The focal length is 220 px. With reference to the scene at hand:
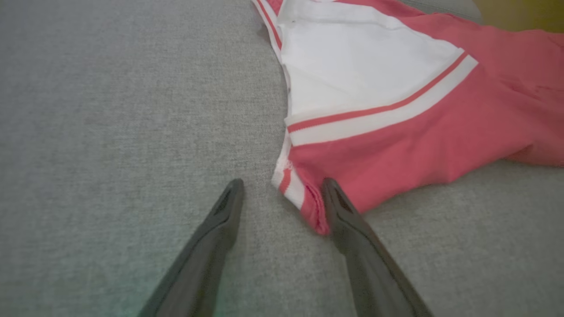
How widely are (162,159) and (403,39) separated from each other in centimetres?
19.8

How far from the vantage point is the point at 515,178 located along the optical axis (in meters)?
0.137

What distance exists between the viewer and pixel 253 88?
133 millimetres

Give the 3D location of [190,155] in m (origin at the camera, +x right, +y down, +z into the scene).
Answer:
(-0.044, -0.006, 0.103)

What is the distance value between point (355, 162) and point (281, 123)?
0.046 metres

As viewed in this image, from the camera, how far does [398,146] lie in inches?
4.74

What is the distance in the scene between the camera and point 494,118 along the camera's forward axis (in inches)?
5.47

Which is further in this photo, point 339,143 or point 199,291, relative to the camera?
point 339,143

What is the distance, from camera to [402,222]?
0.106 meters

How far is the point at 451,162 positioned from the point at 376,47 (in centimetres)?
10.2

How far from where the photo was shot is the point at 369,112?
0.126 metres

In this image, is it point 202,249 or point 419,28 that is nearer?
point 202,249

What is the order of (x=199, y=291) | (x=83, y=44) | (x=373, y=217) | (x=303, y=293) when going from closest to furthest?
(x=199, y=291)
(x=303, y=293)
(x=373, y=217)
(x=83, y=44)

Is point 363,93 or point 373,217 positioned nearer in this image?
point 373,217

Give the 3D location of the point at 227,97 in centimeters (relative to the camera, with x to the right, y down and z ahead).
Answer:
(-3.2, -4.1, 12.6)

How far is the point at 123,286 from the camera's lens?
0.074 meters

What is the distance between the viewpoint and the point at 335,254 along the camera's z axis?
93 mm

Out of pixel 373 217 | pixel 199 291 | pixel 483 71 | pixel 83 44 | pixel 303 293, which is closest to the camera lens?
pixel 199 291

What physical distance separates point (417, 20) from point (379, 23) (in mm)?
41

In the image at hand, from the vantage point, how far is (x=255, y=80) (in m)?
0.138

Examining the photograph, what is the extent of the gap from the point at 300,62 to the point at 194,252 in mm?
135

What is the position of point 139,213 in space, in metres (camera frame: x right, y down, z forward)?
(-0.059, 0.019, 0.087)

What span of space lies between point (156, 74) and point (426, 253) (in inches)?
6.91
